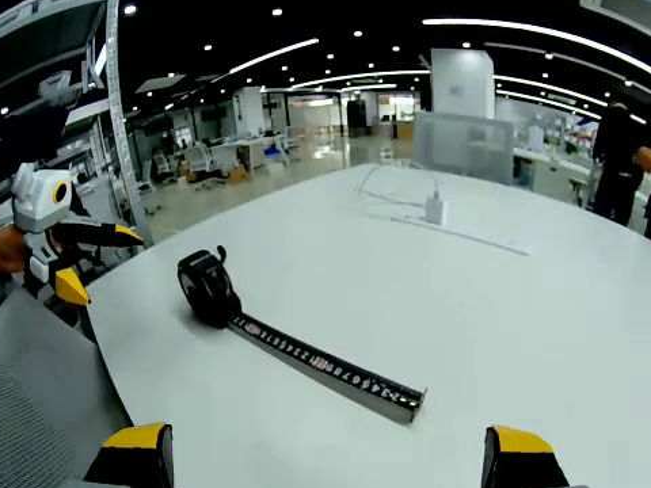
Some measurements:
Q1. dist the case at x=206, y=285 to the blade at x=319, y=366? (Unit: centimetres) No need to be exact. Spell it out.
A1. sixteen centimetres

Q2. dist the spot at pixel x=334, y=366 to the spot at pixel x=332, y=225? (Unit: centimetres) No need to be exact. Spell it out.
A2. thirty-six centimetres

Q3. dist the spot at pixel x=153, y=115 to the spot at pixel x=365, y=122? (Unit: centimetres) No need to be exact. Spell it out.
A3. four hundred twenty-three centimetres

